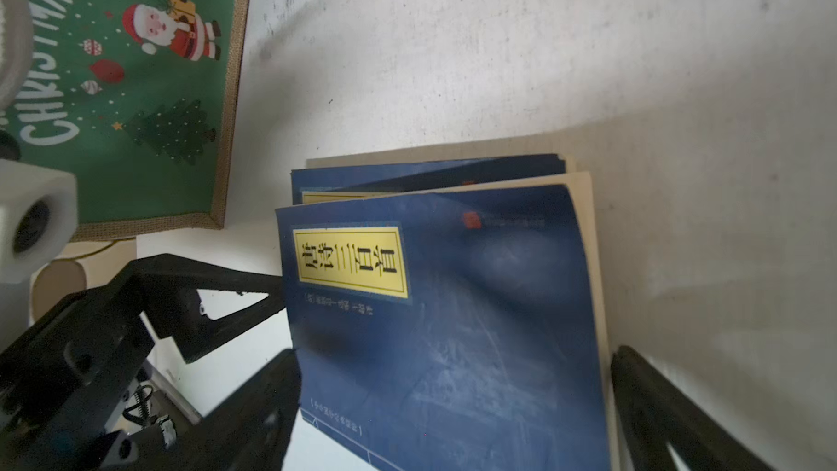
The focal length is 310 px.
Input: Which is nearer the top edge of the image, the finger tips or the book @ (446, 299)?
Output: the book @ (446, 299)
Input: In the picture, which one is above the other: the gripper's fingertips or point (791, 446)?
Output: the gripper's fingertips
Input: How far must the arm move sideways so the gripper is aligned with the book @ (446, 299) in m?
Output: left: 0.002 m
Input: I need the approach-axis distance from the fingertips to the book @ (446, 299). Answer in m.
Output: roughly 0.031 m
